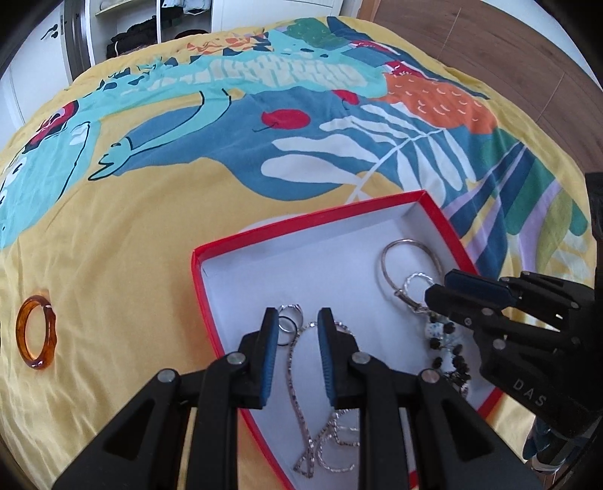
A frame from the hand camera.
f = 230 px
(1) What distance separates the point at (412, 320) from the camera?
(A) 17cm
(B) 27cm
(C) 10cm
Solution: (A) 17cm
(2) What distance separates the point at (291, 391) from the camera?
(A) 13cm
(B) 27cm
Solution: (A) 13cm
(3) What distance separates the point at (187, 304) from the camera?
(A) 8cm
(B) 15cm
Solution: (B) 15cm
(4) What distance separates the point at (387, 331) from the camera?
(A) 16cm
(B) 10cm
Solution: (A) 16cm
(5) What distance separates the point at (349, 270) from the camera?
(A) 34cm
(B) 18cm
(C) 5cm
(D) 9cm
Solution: (B) 18cm
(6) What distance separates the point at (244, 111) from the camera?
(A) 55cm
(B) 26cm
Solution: (B) 26cm
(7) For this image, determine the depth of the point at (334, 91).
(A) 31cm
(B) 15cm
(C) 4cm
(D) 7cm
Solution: (A) 31cm
